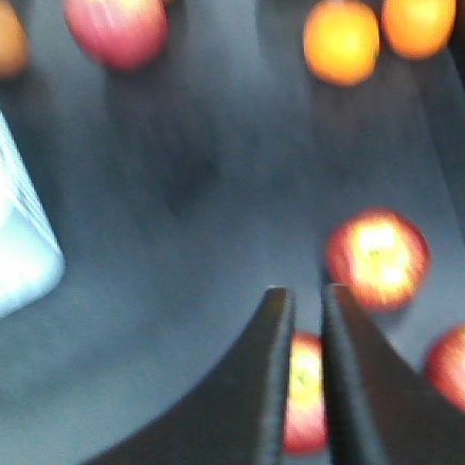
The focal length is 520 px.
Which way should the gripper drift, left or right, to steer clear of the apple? left
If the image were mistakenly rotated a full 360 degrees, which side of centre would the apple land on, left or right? right
